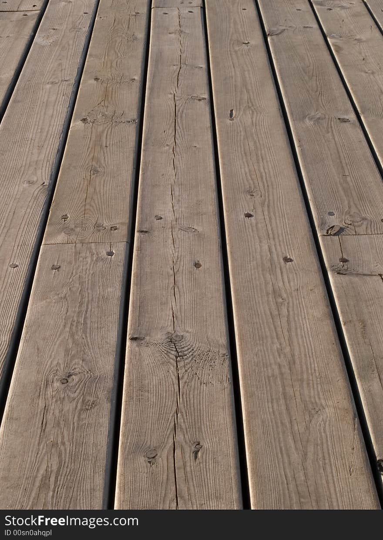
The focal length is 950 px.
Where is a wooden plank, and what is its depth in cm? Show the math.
Position in the image: (176, 295)
Opposite edges: (176, 11), (176, 506)
Span in the image = 506 - 11 = 495 px
True span ≈ 84.0 cm
Distance from the camera = focal length · true span / span in the image = 950 · 84.0 / 495 = 161.2 cm
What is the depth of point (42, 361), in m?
1.525
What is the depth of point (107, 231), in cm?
177.2
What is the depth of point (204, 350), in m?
1.538
